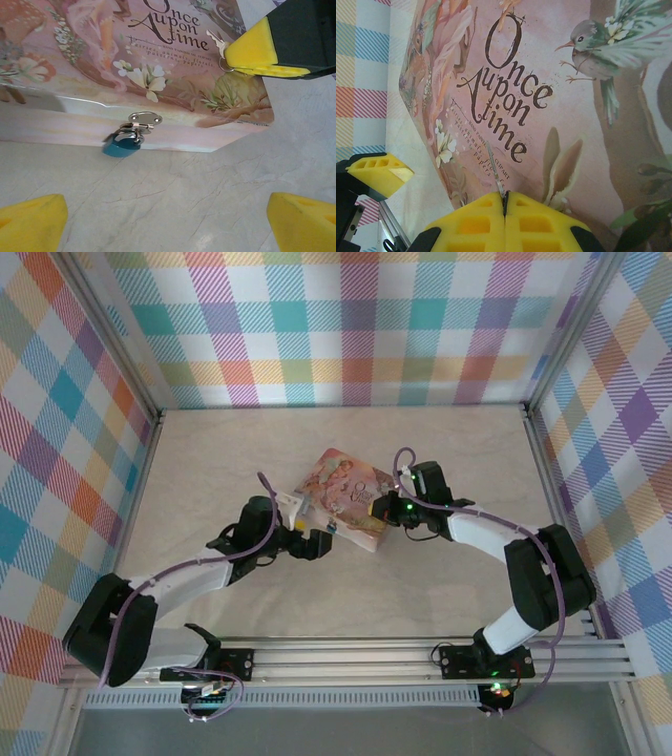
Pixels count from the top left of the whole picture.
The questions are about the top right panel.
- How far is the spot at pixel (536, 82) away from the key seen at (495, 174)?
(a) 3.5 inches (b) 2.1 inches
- (b)
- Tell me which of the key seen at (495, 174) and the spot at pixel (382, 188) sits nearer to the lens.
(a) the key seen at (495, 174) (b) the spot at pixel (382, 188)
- (a)
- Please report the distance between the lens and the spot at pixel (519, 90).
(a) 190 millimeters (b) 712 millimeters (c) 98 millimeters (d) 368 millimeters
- (c)
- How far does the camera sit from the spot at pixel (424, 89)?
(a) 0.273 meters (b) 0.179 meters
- (b)
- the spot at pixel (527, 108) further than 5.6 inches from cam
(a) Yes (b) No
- (b)
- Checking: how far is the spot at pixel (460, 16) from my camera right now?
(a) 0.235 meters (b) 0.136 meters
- (b)
